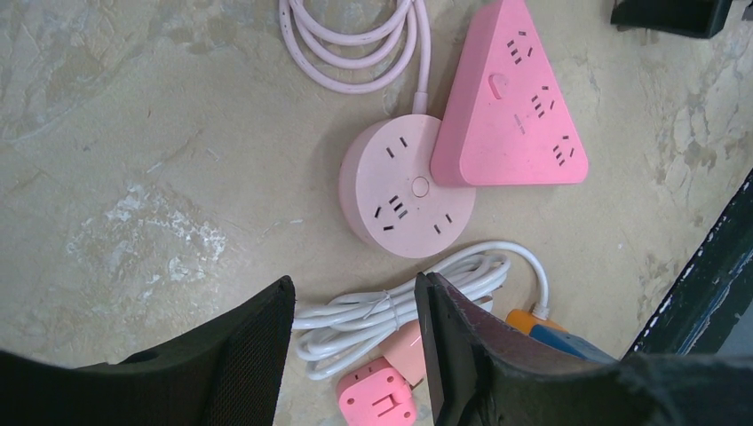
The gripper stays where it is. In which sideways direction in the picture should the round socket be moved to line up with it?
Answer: left
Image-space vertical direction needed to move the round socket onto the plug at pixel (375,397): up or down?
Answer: down
